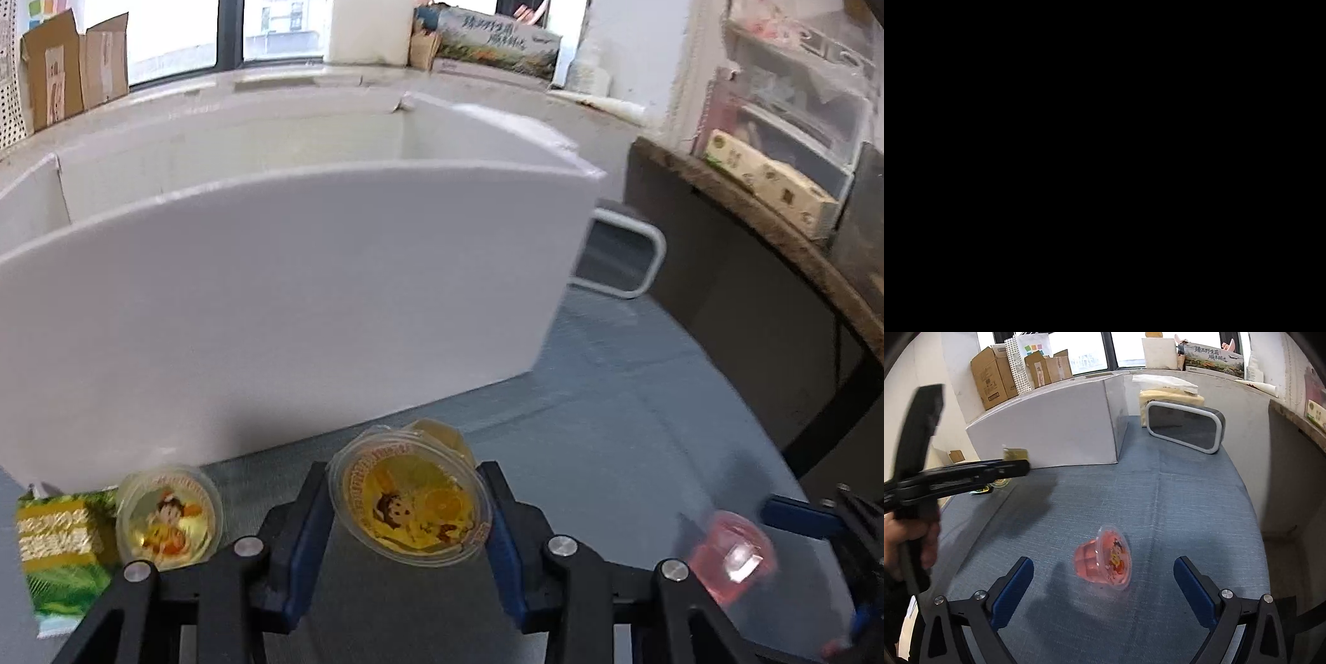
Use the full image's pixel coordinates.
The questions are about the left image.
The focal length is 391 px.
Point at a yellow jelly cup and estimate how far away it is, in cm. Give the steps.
Pixel: (409, 505)
Endpoints: (335, 510), (484, 484)
Size in the image = √((484 - 335)² + (510 - 484)²) = 151 px
Real size ≈ 4.0 cm
Depth = focal length × real size / size in the image = 391 × 4.0 / 151 = 10.4 cm
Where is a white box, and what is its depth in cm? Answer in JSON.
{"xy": [262, 311], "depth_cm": 11.4}
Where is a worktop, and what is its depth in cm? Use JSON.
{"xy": [603, 438], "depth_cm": 18.9}
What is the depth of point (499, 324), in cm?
17.1
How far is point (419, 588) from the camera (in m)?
0.133
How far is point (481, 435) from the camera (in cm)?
18.6
